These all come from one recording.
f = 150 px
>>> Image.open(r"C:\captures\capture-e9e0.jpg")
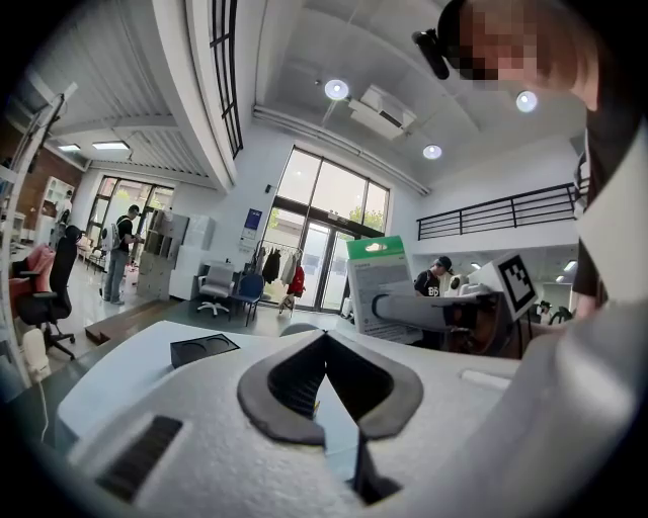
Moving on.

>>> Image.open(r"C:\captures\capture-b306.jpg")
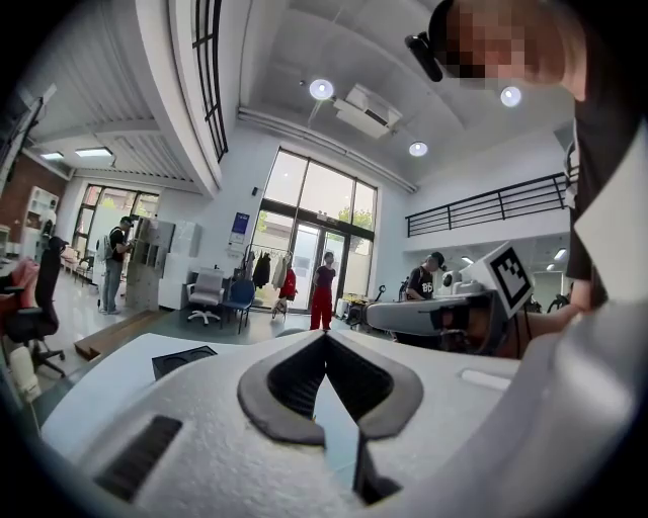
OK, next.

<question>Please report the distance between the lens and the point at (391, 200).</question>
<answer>16.4ft</answer>
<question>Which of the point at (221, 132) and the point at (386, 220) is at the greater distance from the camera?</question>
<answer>the point at (386, 220)</answer>
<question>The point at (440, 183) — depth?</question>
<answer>13.2ft</answer>
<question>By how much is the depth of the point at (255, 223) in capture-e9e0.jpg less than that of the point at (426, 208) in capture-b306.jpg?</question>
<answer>3.9ft</answer>
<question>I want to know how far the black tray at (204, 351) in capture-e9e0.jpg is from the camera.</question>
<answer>1.2ft</answer>
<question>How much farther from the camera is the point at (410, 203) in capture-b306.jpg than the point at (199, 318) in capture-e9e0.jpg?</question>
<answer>10.6ft</answer>
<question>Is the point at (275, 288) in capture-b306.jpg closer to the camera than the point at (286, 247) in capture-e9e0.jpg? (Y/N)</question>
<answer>Y</answer>
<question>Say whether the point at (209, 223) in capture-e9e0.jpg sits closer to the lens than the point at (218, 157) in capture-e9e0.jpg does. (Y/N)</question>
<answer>N</answer>
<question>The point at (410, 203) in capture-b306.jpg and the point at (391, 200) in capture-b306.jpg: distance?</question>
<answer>2.8ft</answer>
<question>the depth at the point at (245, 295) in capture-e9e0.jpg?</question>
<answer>8.4ft</answer>
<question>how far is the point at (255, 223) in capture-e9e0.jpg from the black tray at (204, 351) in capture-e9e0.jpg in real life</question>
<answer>11.0ft</answer>
